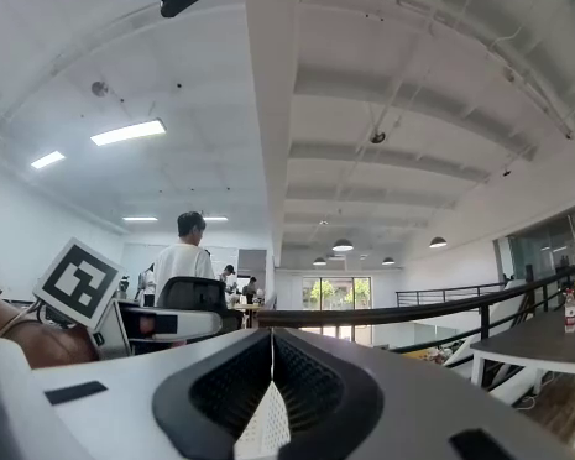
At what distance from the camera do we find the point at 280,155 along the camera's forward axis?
1.479 metres

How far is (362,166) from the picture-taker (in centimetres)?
414.0

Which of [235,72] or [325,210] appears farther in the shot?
[325,210]

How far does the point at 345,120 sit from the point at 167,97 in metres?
2.952

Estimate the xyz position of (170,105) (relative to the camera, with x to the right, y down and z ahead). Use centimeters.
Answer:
(-184.8, -203.8, 235.4)

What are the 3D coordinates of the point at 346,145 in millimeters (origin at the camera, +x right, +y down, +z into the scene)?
(1235, -1741, 3611)

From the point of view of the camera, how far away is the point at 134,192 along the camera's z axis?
469.6cm

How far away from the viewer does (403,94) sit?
2.249 metres

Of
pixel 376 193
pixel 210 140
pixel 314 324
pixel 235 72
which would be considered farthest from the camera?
pixel 376 193

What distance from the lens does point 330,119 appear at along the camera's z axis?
2.980 metres

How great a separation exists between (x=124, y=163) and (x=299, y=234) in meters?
5.909

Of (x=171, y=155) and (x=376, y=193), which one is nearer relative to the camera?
(x=171, y=155)

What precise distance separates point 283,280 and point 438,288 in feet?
18.325

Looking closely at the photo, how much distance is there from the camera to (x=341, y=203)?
5.636m

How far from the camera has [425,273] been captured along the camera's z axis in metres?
6.040

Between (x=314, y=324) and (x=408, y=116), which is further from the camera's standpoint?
(x=408, y=116)

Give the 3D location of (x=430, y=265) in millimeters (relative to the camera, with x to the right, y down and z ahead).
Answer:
(5304, 1246, 5955)

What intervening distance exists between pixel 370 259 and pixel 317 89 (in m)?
6.239

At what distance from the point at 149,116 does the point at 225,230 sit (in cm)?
403.1

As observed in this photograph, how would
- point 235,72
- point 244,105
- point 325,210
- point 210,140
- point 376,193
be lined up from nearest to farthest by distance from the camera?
1. point 235,72
2. point 244,105
3. point 210,140
4. point 376,193
5. point 325,210

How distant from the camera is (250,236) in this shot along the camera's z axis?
598.5 centimetres

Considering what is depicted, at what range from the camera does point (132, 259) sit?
511.3cm

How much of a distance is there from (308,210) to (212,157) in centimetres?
350.8
